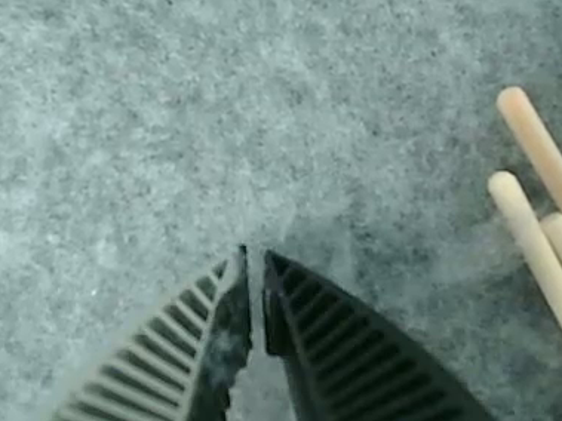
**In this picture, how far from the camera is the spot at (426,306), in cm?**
Approximately 13.8 cm.

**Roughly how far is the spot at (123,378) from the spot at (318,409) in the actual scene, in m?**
Roughly 0.027 m.

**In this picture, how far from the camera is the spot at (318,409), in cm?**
The depth is 8.8 cm.

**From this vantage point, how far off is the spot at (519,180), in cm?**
Around 13.6 cm.

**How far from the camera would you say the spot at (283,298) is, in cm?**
It's 11.2 cm away.

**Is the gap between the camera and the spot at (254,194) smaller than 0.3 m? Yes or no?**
Yes

